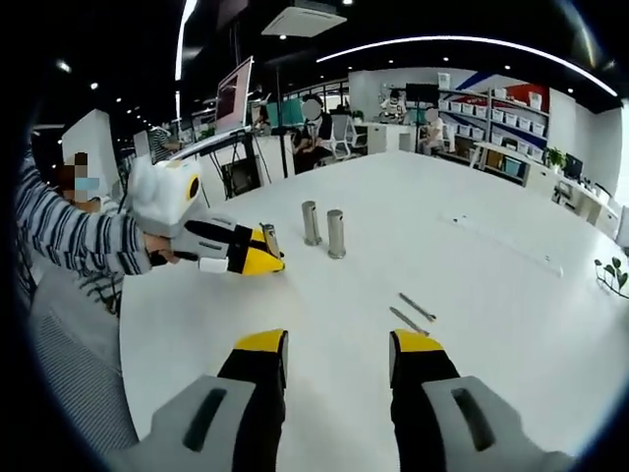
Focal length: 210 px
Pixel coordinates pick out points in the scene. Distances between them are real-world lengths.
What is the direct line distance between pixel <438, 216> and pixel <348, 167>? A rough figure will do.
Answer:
About 397mm.
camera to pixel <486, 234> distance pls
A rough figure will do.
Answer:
About 313mm.
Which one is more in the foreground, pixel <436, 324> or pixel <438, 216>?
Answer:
Pixel <436, 324>.
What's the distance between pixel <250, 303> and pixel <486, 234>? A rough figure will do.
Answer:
About 414mm.
